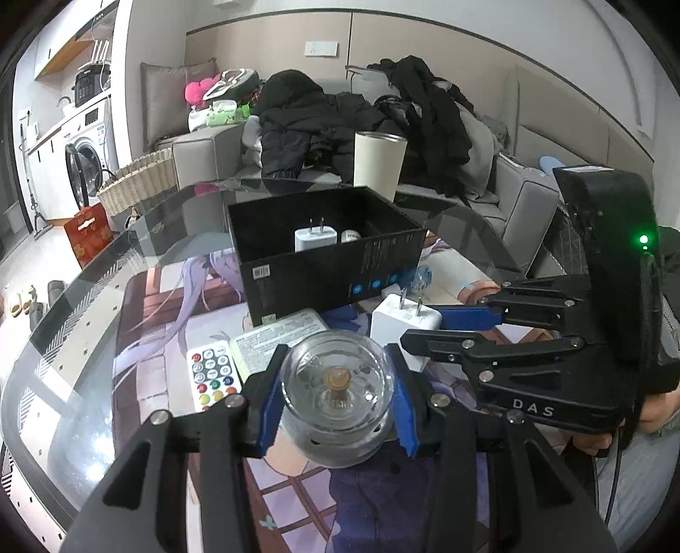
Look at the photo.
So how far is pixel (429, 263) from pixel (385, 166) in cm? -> 16.9 centimeters
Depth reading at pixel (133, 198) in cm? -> 79.7 centimeters
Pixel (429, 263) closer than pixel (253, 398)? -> No
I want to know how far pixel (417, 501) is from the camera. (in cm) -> 12.0 centimeters
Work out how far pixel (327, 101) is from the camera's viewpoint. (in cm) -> 93.1 centimeters
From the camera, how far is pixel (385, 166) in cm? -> 37.2 centimeters
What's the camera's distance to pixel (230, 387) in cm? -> 17.1 centimeters
